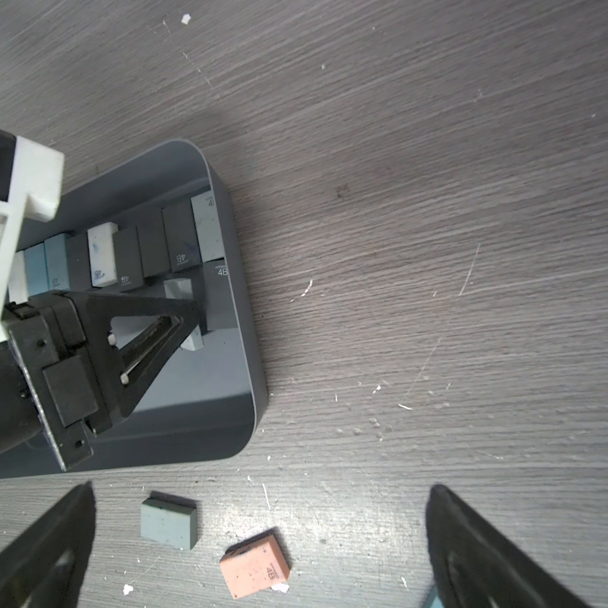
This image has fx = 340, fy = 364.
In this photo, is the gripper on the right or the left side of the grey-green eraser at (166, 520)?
right
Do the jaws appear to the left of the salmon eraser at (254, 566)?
no
